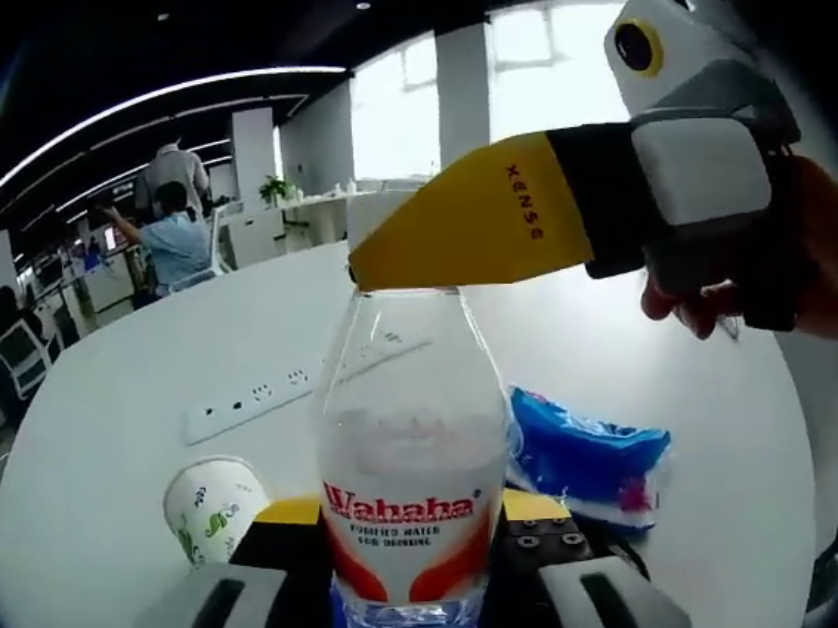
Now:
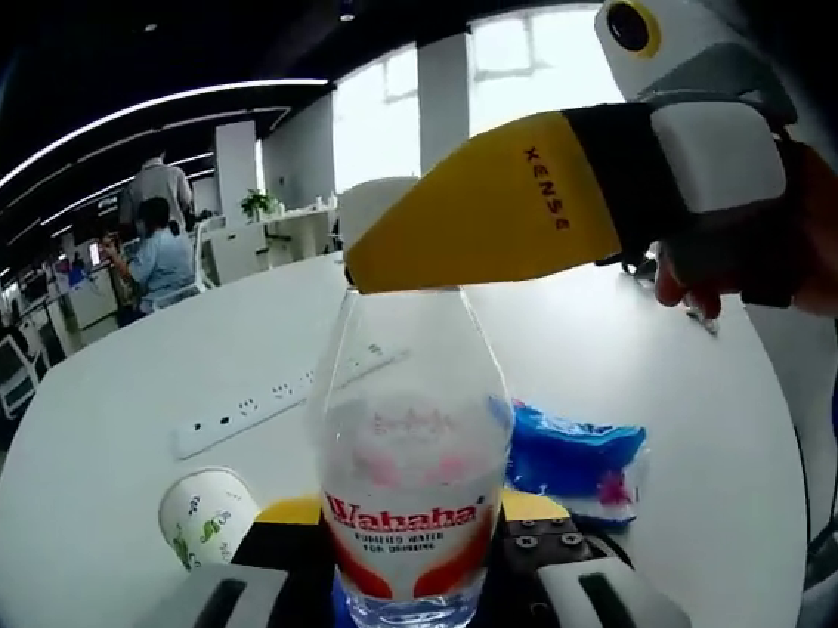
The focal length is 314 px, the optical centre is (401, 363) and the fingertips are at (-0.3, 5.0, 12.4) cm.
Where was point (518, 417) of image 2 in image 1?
[541, 414]
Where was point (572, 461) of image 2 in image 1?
[595, 463]
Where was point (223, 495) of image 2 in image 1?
[232, 487]
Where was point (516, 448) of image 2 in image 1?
[537, 447]
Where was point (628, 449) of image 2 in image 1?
[652, 453]
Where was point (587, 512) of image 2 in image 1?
[607, 517]
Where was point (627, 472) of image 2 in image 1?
[649, 477]
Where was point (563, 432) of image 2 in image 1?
[588, 431]
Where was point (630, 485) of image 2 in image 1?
[651, 491]
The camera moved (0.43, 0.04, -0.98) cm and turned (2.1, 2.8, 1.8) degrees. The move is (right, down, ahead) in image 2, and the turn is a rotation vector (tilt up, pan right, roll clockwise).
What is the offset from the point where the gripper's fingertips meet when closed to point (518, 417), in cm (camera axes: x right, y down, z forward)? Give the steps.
In image 1: (541, 414)
Lens distortion: small
With the camera's turn undone = (541, 414) rotated by (-2.1, -2.8, -1.8) degrees = (525, 421)
Disparity in x = 525 − 518 = 7 px, too small to triangulate
Depth by eye ≈ 19.8 cm
Right of the camera ≈ 7.8 cm
Down from the camera ≈ 3.6 cm
Offset = (right, down, depth) − fingertips = (7.8, 3.6, 19.8) − (-0.3, 5.0, 12.4) = (8.1, -1.4, 7.4) cm
Between the fingers? no
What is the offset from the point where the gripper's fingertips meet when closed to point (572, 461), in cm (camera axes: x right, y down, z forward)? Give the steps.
In image 1: (595, 463)
Lens distortion: too large to triangulate
Depth by eye ≈ 18.3 cm
Right of the camera ≈ 11.7 cm
Down from the camera ≈ 6.7 cm
Offset = (right, down, depth) − fingertips = (11.7, 6.7, 18.3) − (-0.3, 5.0, 12.4) = (12.0, 1.7, 5.9) cm
Between the fingers? no
